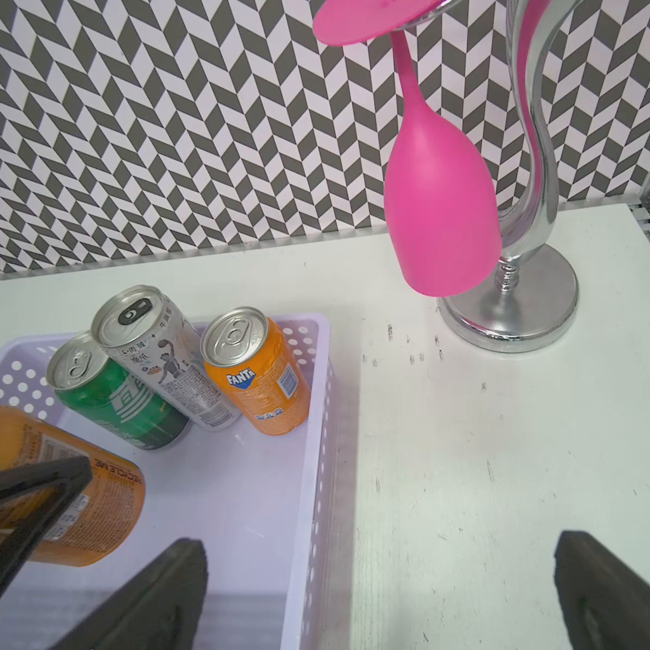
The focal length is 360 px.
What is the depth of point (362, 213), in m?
0.511
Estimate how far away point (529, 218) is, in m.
0.320
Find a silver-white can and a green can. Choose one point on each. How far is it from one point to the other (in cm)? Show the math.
Silver-white can: pixel (144, 332), depth ≈ 25.9 cm
Green can: pixel (97, 389), depth ≈ 28.2 cm
Offset in the image plane ≈ 6.5 cm
Depth offset = 28.2 − 25.9 = 2.3 cm
Distance = √(offset in the image plane² + depth offset²) = √(6.5² + 2.3²) = 6.9 cm
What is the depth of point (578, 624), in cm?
8.0
